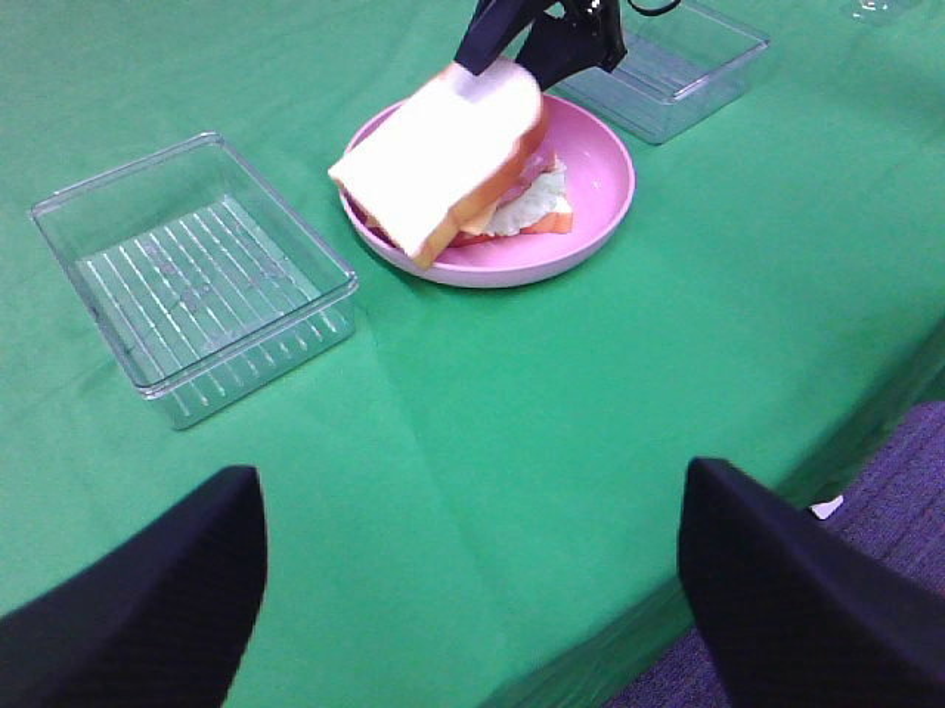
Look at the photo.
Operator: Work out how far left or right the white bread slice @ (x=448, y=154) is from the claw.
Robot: Roughly 8 millimetres to the left for the white bread slice @ (x=448, y=154).
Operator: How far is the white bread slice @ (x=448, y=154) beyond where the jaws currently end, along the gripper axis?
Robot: The white bread slice @ (x=448, y=154) is 365 millimetres ahead.
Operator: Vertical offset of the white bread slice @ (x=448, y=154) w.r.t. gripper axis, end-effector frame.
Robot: I'd say 8 millimetres up.
